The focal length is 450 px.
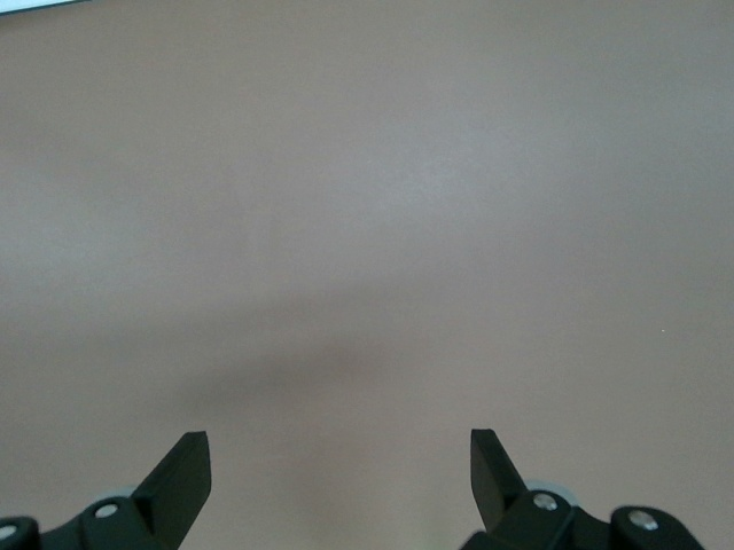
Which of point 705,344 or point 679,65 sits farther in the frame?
point 705,344

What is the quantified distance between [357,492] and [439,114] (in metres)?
0.57

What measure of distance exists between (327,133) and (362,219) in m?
0.13

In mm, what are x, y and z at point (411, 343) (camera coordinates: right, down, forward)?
(60, 97, 650)

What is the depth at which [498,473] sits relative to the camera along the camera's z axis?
119 millimetres

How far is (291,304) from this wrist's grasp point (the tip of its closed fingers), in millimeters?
495

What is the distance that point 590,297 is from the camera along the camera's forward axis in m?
0.64

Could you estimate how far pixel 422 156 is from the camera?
619 millimetres

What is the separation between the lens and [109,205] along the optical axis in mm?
637

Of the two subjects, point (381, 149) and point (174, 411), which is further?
point (174, 411)

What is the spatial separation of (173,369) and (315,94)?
45.2cm

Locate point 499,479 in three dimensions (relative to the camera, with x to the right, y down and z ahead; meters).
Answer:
(0.034, 0.054, 0.117)

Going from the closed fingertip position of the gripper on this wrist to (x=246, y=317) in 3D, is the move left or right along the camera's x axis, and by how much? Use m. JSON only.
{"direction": "left", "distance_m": 0.171}

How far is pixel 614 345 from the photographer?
0.64m

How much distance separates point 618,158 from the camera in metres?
0.61

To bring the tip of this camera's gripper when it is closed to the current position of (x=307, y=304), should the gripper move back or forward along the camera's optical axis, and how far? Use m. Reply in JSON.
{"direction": "forward", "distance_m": 0.483}

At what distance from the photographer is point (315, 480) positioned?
26.67 inches

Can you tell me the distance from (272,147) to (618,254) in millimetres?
514

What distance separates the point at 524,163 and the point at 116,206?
23.03 inches

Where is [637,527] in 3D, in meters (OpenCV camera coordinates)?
(0.057, 0.053, 0.093)

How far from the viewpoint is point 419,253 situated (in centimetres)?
63.5

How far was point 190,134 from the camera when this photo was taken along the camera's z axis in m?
0.62

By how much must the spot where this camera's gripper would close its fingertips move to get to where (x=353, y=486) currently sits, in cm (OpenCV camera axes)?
(-1.4, 26.2, 51.4)

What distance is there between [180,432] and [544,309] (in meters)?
0.57
